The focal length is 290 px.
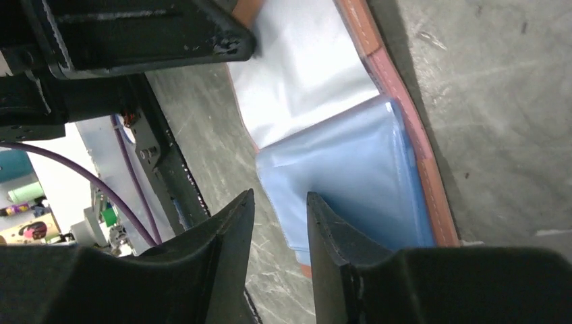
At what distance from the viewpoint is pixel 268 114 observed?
16.2 cm

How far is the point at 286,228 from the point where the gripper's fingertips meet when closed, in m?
0.04

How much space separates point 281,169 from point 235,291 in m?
0.08

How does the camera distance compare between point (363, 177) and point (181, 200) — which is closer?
point (363, 177)

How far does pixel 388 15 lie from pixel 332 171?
0.07 metres

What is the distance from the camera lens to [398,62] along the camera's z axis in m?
0.11

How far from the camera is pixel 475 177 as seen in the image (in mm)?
98

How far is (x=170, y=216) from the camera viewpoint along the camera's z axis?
0.36m

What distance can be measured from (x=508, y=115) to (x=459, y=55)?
2.4cm

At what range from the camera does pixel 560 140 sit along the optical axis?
0.08 meters

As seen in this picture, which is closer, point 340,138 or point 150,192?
point 340,138

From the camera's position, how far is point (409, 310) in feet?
0.10

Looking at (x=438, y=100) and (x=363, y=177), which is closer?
(x=438, y=100)

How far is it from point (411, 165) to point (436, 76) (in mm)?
32

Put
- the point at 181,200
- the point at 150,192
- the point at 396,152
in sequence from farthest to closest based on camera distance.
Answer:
the point at 150,192, the point at 181,200, the point at 396,152

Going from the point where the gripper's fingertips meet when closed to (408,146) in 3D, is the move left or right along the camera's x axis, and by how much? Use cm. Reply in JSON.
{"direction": "right", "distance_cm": 4.8}

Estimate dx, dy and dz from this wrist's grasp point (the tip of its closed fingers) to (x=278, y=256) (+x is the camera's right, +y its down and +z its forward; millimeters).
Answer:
(-4, 50, 61)

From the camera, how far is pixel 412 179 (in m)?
0.11

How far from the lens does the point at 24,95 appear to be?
24.0 cm

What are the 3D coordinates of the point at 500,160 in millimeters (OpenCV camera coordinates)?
(66, 0, 92)

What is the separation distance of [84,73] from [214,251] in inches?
4.27

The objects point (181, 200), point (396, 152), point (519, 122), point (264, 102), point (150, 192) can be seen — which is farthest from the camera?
point (150, 192)

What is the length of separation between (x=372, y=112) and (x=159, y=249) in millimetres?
85

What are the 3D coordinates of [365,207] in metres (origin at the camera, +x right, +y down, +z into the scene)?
(0.032, 0.020, 0.126)

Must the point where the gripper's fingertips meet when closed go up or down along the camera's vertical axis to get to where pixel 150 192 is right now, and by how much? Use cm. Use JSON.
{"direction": "down", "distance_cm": 2.6}

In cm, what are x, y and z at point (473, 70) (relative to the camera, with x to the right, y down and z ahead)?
(5.6, -2.8, 9.0)

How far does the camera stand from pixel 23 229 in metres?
1.94
